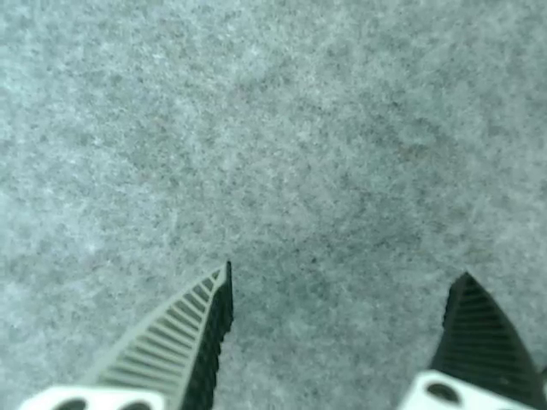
<question>Could you check if the point at (183,359) is closer to the camera than 4cm? Return JSON.</question>
<answer>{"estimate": false}</answer>
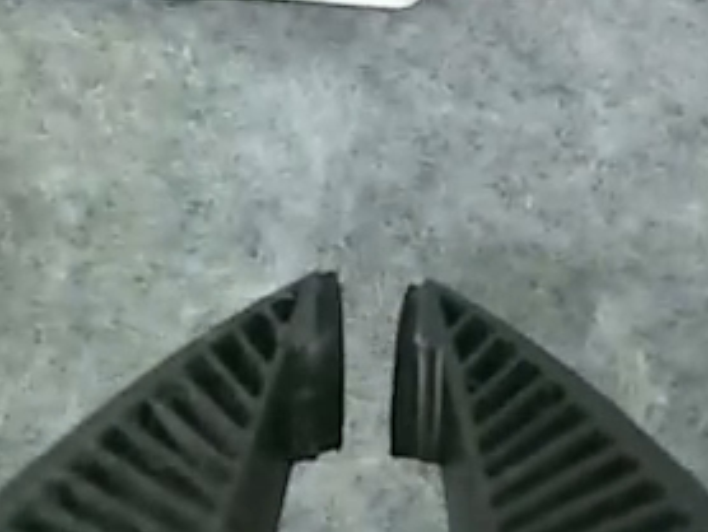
<question>Could you check if the point at (299,314) is closer to the camera than 15cm? Return JSON.</question>
<answer>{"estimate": true}</answer>
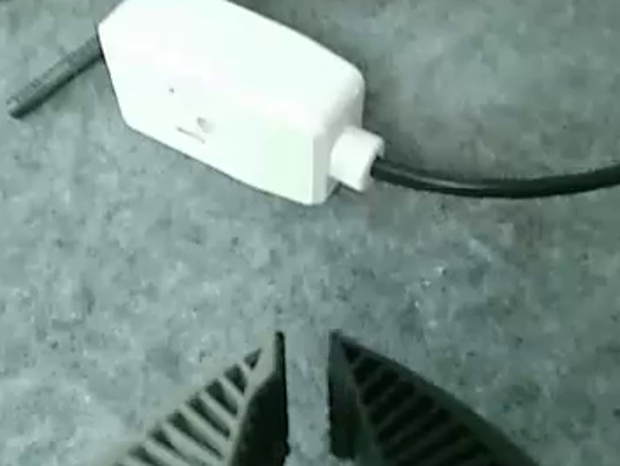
<question>Could you check if the point at (568,74) is closer to the camera than 8.5cm? Return JSON.</question>
<answer>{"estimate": false}</answer>
